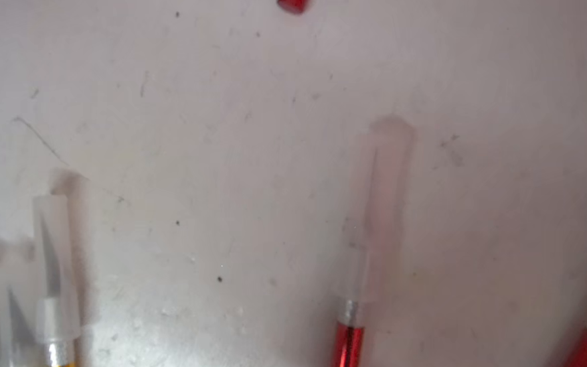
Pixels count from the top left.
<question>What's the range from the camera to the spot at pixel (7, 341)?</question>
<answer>The camera is 13.2 centimetres from the spot at pixel (7, 341).</answer>
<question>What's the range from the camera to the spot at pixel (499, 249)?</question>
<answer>The camera is 12.6 centimetres from the spot at pixel (499, 249).</answer>
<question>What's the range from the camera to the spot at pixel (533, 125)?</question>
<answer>The camera is 12.5 centimetres from the spot at pixel (533, 125).</answer>
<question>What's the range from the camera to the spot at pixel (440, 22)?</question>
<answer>The camera is 12.7 centimetres from the spot at pixel (440, 22).</answer>
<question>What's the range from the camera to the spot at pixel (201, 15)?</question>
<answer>The camera is 13.1 centimetres from the spot at pixel (201, 15).</answer>
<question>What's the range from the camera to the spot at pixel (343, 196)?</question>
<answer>The camera is 12.8 centimetres from the spot at pixel (343, 196).</answer>
